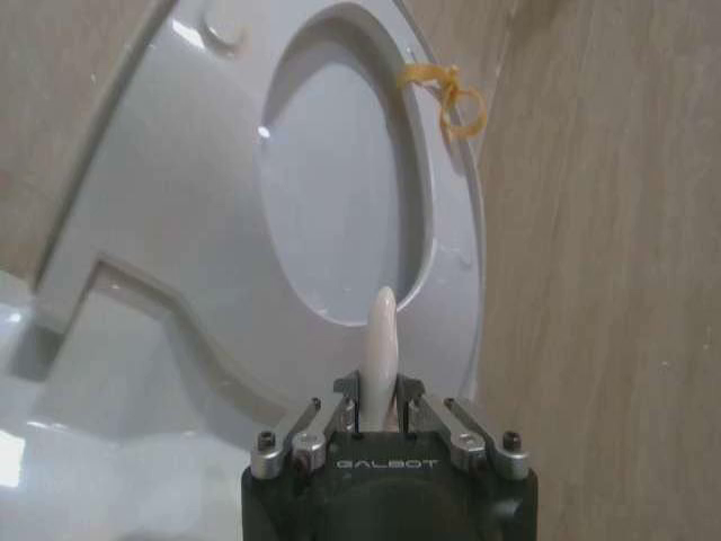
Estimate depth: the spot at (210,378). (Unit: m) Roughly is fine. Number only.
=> 0.31
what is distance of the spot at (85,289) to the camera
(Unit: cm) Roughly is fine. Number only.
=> 26
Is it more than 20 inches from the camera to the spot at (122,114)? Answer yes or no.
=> no
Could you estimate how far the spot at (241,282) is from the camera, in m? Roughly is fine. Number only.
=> 0.30
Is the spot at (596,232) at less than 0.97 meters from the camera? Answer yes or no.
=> yes
